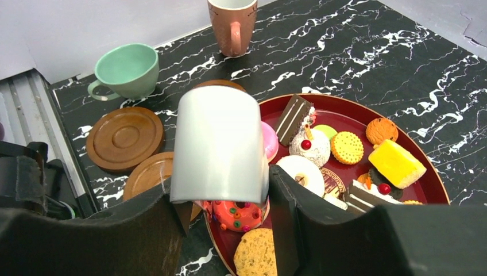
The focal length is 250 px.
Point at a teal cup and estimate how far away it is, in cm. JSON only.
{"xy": [127, 67], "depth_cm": 40.5}
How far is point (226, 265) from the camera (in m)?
0.258
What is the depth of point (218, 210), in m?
0.285
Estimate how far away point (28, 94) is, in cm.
42.3
